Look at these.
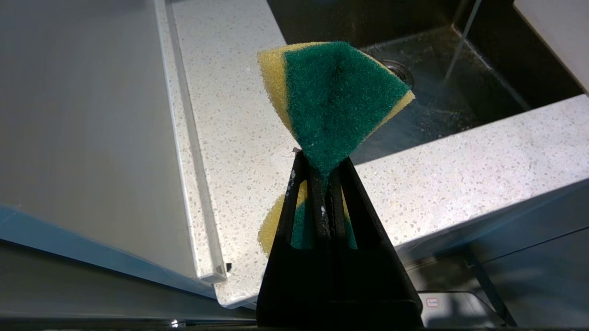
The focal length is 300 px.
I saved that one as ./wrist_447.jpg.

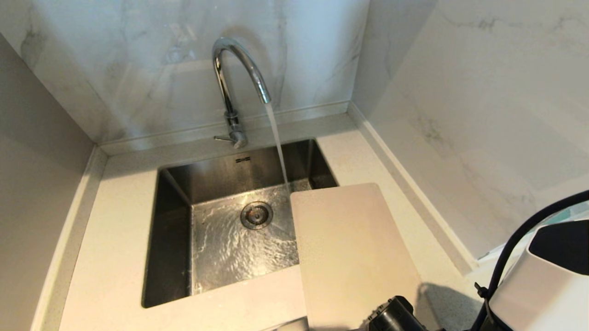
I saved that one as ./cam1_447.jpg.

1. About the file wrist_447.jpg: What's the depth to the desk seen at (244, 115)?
0.393 metres
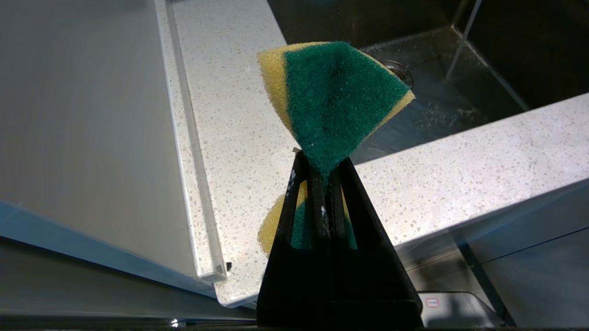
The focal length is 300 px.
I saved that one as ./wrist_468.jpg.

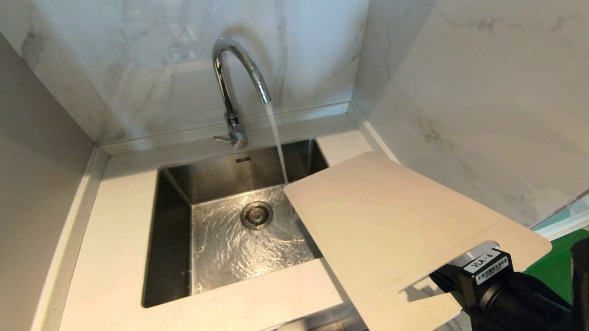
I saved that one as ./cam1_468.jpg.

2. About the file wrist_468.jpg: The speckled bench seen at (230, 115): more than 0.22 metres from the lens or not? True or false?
True
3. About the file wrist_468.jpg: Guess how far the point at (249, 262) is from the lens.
0.306 metres
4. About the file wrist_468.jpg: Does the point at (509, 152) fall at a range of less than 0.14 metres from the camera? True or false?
False
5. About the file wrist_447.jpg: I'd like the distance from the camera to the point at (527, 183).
0.318 metres
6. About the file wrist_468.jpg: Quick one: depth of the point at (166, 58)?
0.398 metres
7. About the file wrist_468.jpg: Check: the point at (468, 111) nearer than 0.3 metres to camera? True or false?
False
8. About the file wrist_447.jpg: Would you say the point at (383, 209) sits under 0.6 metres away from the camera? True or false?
True
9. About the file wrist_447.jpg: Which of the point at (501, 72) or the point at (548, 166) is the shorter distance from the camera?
The point at (548, 166)
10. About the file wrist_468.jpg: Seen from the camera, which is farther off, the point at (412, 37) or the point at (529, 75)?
The point at (412, 37)
